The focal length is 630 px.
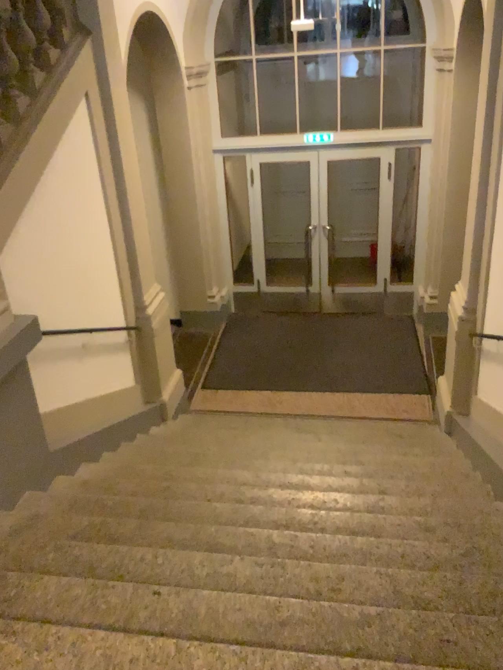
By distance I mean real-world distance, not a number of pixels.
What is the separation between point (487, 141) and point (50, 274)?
3237 millimetres

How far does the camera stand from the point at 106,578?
248 centimetres

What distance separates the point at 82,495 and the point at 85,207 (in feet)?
7.04

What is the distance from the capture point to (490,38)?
14.3 ft

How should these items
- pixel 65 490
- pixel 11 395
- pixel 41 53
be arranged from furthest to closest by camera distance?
pixel 41 53 > pixel 65 490 > pixel 11 395

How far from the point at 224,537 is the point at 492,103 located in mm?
3487

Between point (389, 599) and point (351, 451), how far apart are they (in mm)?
2414

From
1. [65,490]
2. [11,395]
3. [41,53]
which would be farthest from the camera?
[41,53]

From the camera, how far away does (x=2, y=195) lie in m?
3.59

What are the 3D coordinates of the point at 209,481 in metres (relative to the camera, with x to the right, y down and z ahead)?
(-0.26, 0.91, 3.93)

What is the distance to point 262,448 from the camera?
4805 millimetres

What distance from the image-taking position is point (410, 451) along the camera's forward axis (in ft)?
15.6

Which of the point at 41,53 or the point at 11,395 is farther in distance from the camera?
the point at 41,53

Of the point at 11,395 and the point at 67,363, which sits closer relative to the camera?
the point at 11,395

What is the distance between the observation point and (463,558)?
2738 millimetres

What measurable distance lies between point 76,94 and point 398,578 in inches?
150

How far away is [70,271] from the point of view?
14.5ft

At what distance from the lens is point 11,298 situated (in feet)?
12.0

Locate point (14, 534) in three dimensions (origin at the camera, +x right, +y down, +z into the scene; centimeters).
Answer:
(-111, 94, 296)

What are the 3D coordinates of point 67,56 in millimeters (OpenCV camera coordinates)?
(-1312, -1992, 4455)

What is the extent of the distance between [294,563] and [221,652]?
790mm

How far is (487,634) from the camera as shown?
209 centimetres
